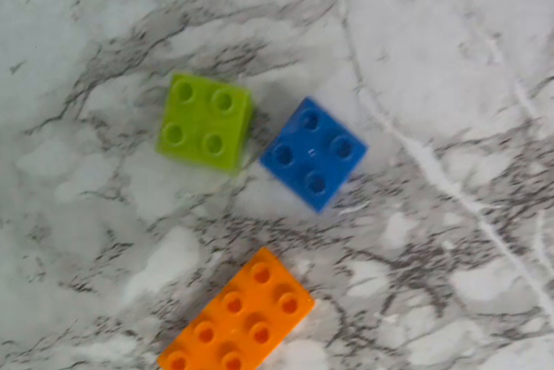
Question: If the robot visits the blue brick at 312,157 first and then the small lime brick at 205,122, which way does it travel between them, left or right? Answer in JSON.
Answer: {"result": "left"}

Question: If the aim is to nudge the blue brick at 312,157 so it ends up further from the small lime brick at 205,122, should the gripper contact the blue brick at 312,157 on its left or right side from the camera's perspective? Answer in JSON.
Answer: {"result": "left"}

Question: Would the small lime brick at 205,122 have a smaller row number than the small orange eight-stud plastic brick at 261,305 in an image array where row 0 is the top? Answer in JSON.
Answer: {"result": "yes"}

